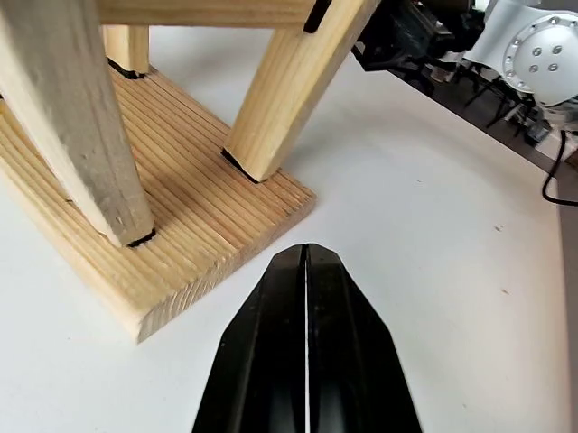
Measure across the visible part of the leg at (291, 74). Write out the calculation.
True size ≈ 4.1 cm
Edge pixels: (264, 58), (322, 93)
Size in the image = √((322 - 264)² + (93 - 58)²) = 68 px
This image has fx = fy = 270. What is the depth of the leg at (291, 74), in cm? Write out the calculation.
Distance = focal length × true size / size in the image = 270 × 4.1 / 68 = 16.3 cm
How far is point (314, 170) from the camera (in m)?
0.259
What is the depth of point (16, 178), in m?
0.153
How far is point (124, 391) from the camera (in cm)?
13.0
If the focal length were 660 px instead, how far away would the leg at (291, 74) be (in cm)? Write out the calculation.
Distance = focal length × true size / size in the image = 660 × 4.1 / 68 = 39.8 cm
